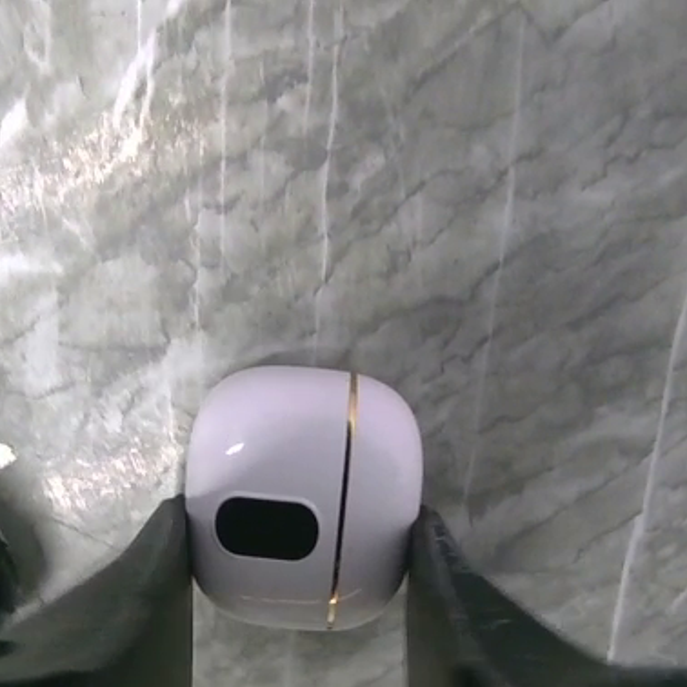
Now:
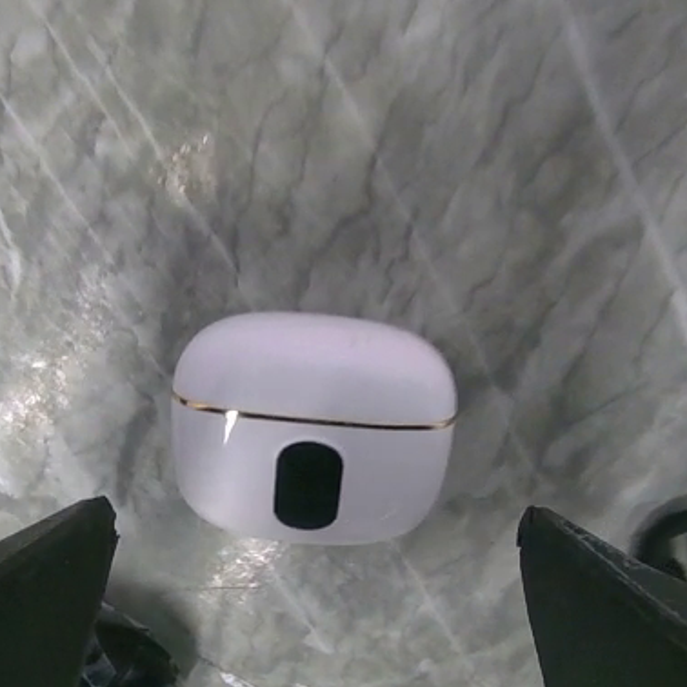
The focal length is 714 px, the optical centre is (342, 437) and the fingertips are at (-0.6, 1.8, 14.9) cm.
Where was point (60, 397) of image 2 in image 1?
[84, 284]
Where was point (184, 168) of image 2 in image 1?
[339, 168]
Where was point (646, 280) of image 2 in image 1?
[625, 492]
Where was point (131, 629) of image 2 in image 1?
out of view
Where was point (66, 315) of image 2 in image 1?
[146, 218]
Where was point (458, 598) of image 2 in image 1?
[315, 669]
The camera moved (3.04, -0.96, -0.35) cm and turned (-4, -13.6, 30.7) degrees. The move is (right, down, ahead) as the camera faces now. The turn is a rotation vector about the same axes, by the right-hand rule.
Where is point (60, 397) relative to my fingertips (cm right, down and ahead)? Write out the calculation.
In image 1: (84, 284)
Lens distortion: small
Without the rotation = (84, 284) rotated by (4, 13.6, -30.7) degrees = (203, 348)
Shift in x = 203 − 60 = 143 px
Pixels from centre = 203 − 342 = -139 px
Depth = (focal length × move right − pixels from centre × move ahead) ÷ shift = (714 × 3.04 − (-139) × (-0.35)) ÷ 143 = (2170.56 − 48.65) ÷ 143 = 2121.91 ÷ 143 = 14.8 cm
Right of the camera = (x − centre x) × depth ÷ focal length = (60 − 342) × 14.8 ÷ 714 = -5.8 cm
Down from the camera = (y − centre y) × depth ÷ focal length = (397 − 437) × 14.8 ÷ 714 = -0.8 cm
Offset = (right, down, depth) − fingertips = (-5.8, -0.8, 14.8) − (-0.6, 1.8, 14.9) = (-5.2, -2.6, -0.1) cm
Between the fingers? no
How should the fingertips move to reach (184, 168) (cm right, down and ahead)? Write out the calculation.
In image 1: (339, 168)
Lens distortion: small
Without the rotation = (339, 168) rotated by (4, 13.6, -30.7) degrees = (348, 107)
Shift in x = 348 − 184 = 164 px
Pixels from centre = 348 − 342 = 6 px
Depth = (focal length × move right − pixels from centre × move ahead) ÷ shift = (714 × 3.04 − 6 × (-0.35)) ÷ 164 = (2170.56 − (-2.1)) ÷ 164 = 2172.66 ÷ 164 = 13.2 cm
Right of the camera = (x − centre x) × depth ÷ focal length = (184 − 342) × 13.2 ÷ 714 = -2.9 cm
Down from the camera = (y − centre y) × depth ÷ focal length = (168 − 437) × 13.2 ÷ 714 = -5.0 cm
Offset = (right, down, depth) − fingertips = (-2.9, -5.0, 13.2) − (-0.6, 1.8, 14.9) = (-2.3, -6.8, -1.7) cm
Between the fingers? no
